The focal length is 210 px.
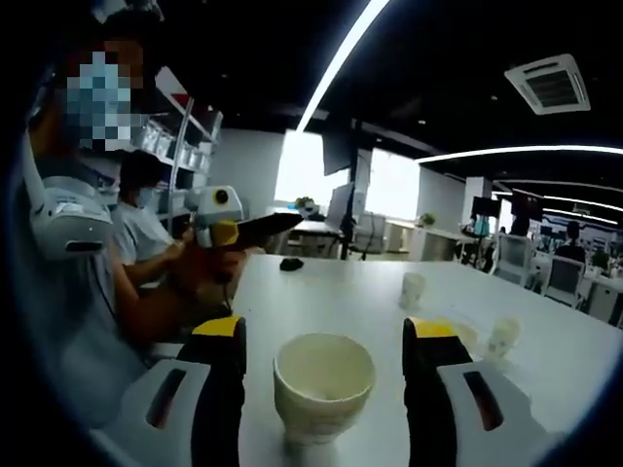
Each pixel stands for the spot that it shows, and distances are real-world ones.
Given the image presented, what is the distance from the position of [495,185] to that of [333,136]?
23.376 feet

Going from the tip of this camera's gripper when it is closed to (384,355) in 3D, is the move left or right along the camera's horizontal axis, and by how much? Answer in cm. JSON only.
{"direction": "right", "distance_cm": 9.8}

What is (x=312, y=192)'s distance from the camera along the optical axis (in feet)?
16.787

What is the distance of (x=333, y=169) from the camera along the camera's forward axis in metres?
1.101

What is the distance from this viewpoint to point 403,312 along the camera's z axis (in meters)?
0.458

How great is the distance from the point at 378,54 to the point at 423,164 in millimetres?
4585

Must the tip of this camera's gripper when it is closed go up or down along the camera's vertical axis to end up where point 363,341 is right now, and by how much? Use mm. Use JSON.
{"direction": "down", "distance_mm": 160}

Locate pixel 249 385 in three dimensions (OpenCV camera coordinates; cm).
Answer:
(-9.4, 20.9, 19.8)

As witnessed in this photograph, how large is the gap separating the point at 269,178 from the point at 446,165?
205.11 inches

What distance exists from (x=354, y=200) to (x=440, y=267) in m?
4.296

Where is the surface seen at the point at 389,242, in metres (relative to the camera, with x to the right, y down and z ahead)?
(1.689, 0.394, 4.889)

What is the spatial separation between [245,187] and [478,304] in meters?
5.028

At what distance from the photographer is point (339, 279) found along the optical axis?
0.666 meters

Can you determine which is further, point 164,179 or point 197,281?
point 164,179

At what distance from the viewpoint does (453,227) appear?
598.4 centimetres

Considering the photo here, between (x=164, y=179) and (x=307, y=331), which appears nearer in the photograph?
(x=307, y=331)

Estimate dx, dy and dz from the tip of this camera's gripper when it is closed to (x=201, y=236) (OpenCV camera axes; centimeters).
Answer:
(-15.4, -4.3, 9.0)

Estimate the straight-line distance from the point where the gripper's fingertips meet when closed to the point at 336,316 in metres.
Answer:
0.334

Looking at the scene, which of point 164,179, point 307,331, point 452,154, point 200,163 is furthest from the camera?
point 452,154

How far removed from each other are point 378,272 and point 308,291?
1.164 ft

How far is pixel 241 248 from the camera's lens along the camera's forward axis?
0.305 metres

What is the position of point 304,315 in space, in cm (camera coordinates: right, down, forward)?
(-3.7, 19.2, 41.5)

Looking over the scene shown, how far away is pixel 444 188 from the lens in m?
5.831

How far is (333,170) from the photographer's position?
1.102 m

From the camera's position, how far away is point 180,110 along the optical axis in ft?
4.845

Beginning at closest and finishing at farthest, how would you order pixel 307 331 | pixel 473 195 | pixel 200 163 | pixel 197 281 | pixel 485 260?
pixel 197 281
pixel 307 331
pixel 200 163
pixel 485 260
pixel 473 195

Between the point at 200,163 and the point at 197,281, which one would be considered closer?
the point at 197,281
